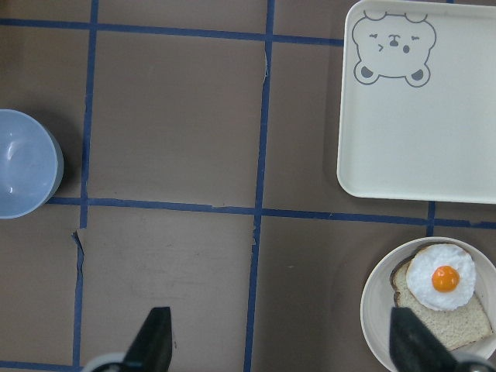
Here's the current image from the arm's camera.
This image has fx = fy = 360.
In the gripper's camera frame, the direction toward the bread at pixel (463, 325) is down.
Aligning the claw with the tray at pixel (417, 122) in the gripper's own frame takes 21.9 cm to the right and 11.2 cm up.
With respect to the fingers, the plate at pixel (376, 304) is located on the right.
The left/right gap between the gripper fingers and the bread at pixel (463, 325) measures 27.5 cm to the right.
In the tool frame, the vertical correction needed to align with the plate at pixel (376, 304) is 14.0 cm down.
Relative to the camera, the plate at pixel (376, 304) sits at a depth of 49.7 cm.
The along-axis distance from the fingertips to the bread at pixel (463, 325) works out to 30.5 cm.
